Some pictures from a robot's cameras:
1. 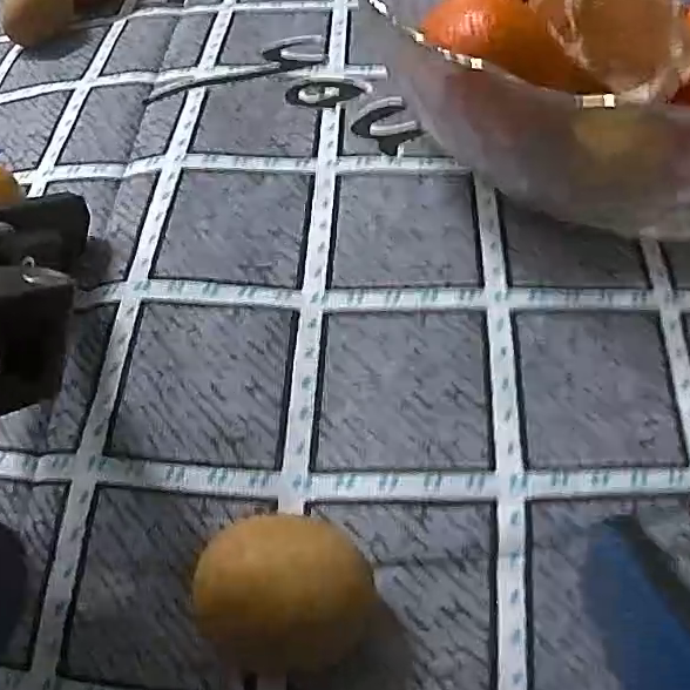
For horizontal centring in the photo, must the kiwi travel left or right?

Right.

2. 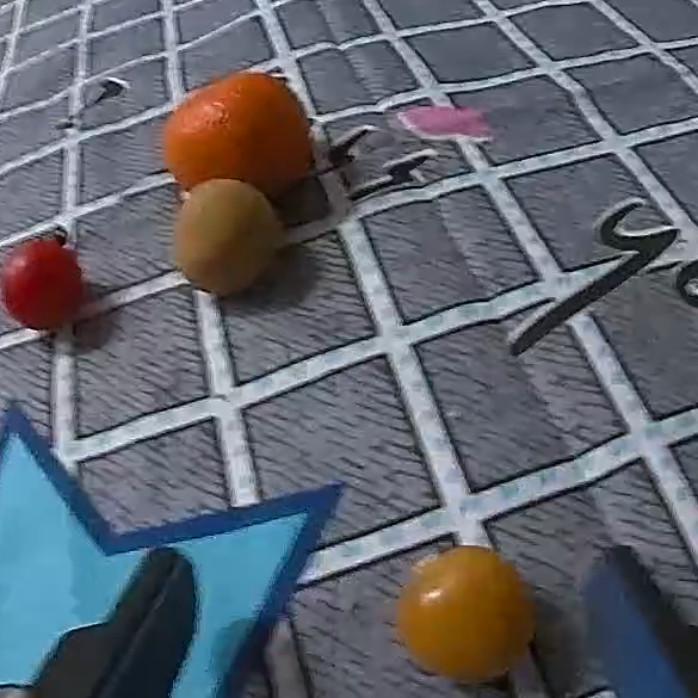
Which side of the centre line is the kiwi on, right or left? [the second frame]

Left.

